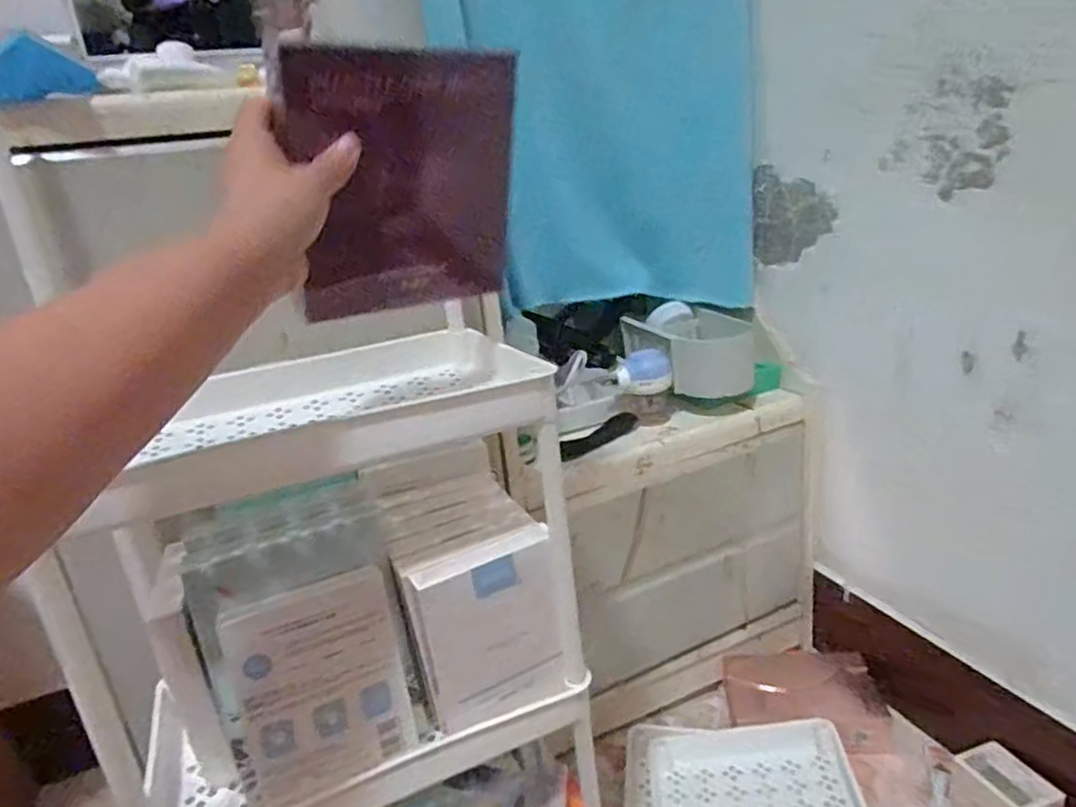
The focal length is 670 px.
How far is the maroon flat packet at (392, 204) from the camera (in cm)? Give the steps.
Opposite edges: (394, 49), (394, 310)
Physical span ≈ 16.3 cm
Apparent span = 310 − 49 = 261 px
Depth = focal length × physical span / apparent span = 670 × 16.3 / 261 = 41.8 cm
